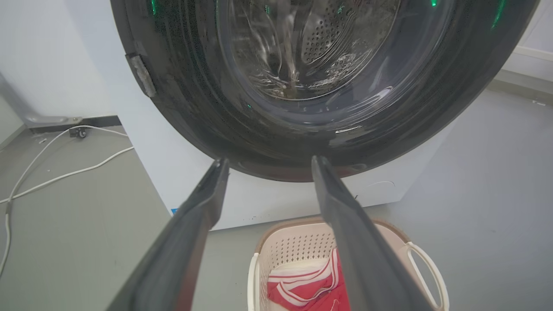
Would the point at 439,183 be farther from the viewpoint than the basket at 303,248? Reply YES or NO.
YES.
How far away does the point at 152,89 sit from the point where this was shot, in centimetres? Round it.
24 centimetres.
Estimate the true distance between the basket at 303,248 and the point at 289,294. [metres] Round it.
0.10 metres.
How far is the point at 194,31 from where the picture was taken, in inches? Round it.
9 inches.
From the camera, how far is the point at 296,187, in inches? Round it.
19 inches.
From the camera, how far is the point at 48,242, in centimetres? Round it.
54 centimetres.
